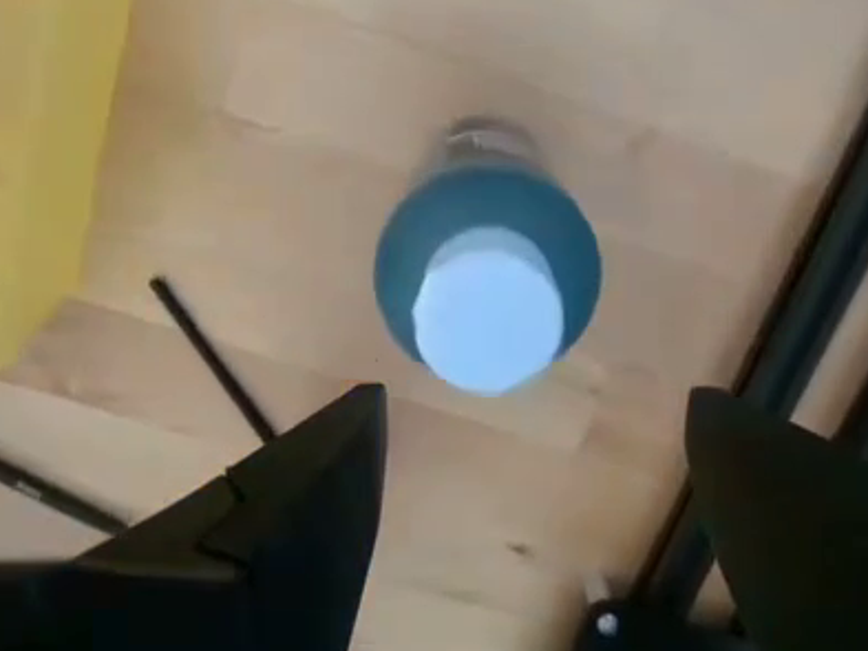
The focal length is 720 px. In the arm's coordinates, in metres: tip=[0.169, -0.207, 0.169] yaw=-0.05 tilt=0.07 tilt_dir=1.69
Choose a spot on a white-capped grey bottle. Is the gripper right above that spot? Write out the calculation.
White-capped grey bottle: pixel (487, 301)
Where the gripper would land: (538, 362)
Error right in the picture ≈ -0.010 m
Error up in the picture ≈ 0.012 m
Picture right, in the arm's axes = (cos(yaw), sin(yaw)) = (cos(-0.05), sin(-0.05)) = (0.999, -0.050)
Picture up, in the arm's axes = (-sin(yaw), cos(yaw)) = (0.050, 0.999)
Move = error right · picture right + error up · picture up = -0.010 · (0.999, -0.050) + 0.012 · (0.050, 0.999) = (-0.009, 0.012) m
Target = tip + move = (0.169, -0.207) + (-0.009, 0.012) = (0.160, -0.195) m
Length of the move = √((-0.009)² + 0.012²) = 0.015 m
Lined up (within 0.02 m)? 0.015 < 0.02, so yes
